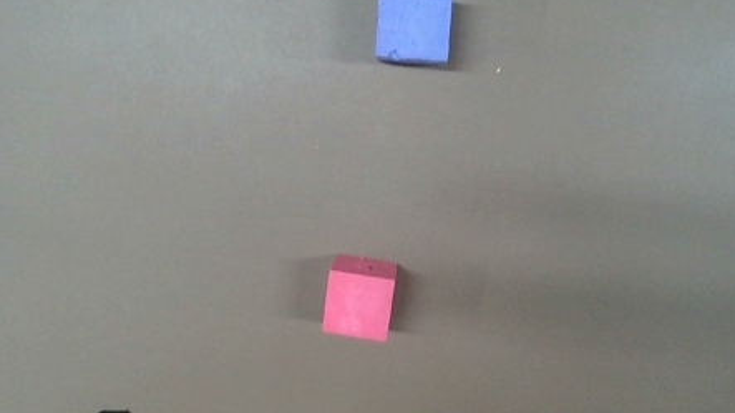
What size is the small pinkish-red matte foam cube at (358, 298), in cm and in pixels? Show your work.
True size ~ 7.4 cm
Endpoints: (353, 335), (365, 258)
Size in the image = sqrt((365 - 353)**2 + (335 - 258)**2) = 78 px
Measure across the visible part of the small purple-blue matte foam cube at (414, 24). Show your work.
True size ~ 6.0 cm
Endpoints: (379, 22), (450, 27)
Size in the image = sqrt((450 - 379)**2 + (27 - 22)**2) = 71 px
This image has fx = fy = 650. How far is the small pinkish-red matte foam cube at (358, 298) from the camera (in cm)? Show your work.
Distance from the camera = focal length * true size / size in the image = 650 * 7.4 / 78 = 61.7 cm
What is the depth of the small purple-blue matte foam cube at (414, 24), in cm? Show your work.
Distance from the camera = focal length * true size / size in the image = 650 * 6.0 / 71 = 54.9 cm
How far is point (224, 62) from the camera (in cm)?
61.0
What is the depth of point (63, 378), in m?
0.678
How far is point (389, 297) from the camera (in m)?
0.578
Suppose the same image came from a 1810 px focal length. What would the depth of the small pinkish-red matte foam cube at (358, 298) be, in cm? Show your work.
Distance from the camera = focal length * true size / size in the image = 1810 * 7.4 / 78 = 171.7 cm
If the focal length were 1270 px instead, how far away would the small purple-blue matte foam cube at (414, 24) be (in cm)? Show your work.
Distance from the camera = focal length * true size / size in the image = 1270 * 6.0 / 71 = 107.3 cm
